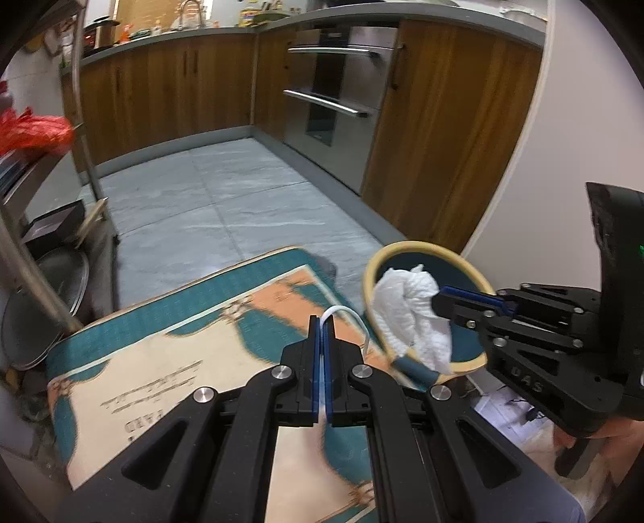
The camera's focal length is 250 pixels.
In camera coordinates, the spot at (169, 355) has a depth of 0.263 m.
The spot at (352, 119) is at a depth of 0.724 m.
From the lens, the spot at (330, 199) is about 1.004 m away.
Comparing the spot at (135, 250) and the spot at (148, 119), the more distant object is the spot at (148, 119).
Of the spot at (127, 138) and the spot at (172, 273), the one nearer the lens is the spot at (172, 273).
